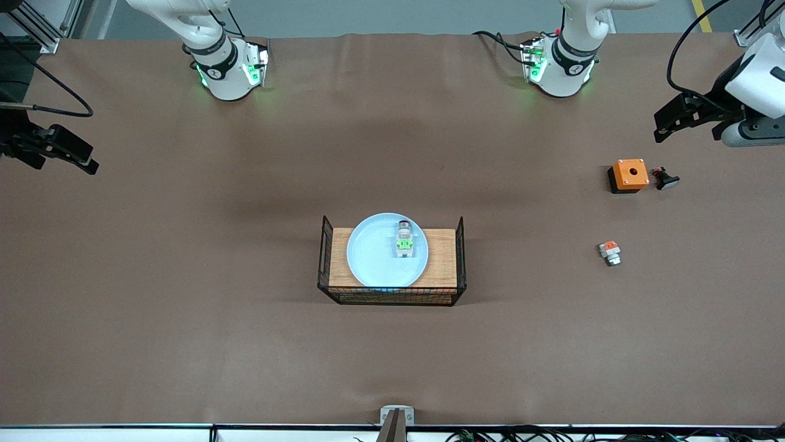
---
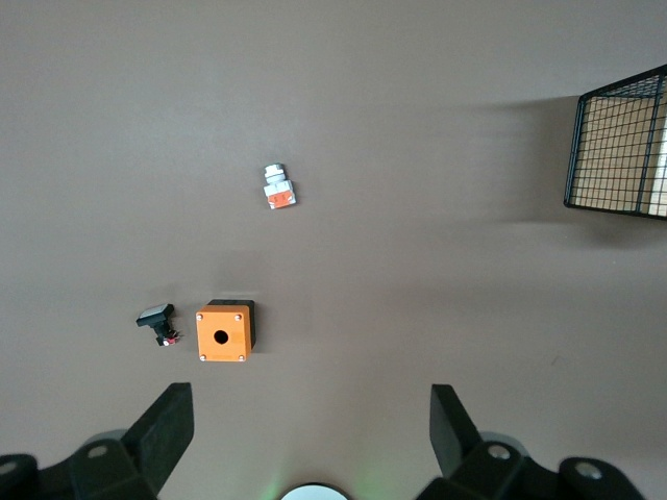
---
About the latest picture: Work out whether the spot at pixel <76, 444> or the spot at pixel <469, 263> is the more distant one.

the spot at pixel <76, 444>

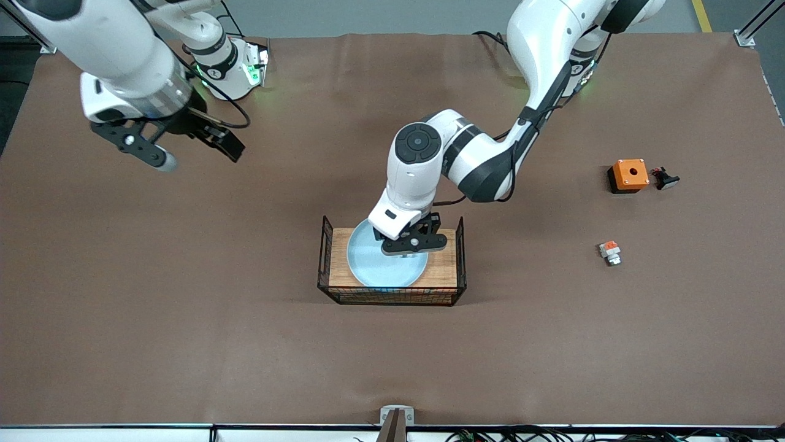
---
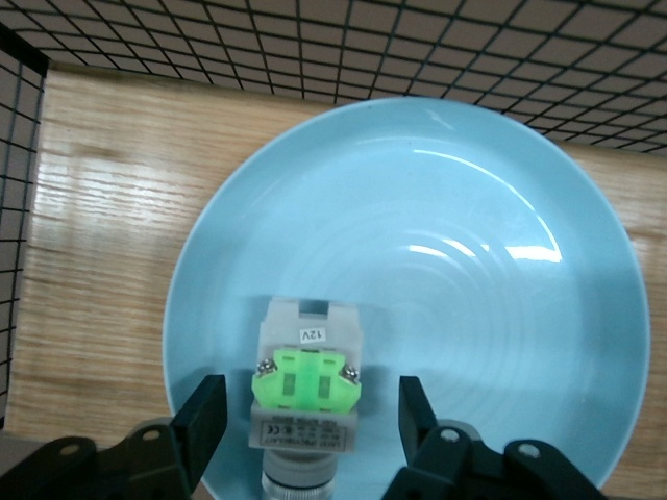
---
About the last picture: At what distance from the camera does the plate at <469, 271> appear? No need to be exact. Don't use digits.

seventeen centimetres

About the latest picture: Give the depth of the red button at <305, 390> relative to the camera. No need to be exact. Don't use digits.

fourteen centimetres

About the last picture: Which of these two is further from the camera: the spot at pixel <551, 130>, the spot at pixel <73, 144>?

the spot at pixel <551, 130>

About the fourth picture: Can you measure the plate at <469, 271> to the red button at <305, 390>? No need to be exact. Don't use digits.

eight centimetres

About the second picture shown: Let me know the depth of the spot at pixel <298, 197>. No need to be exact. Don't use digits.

sixty-one centimetres

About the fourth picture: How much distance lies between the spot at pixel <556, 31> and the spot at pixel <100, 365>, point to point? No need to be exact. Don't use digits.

twenty-seven centimetres

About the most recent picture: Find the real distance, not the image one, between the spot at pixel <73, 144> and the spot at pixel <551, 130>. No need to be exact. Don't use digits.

twenty-one centimetres

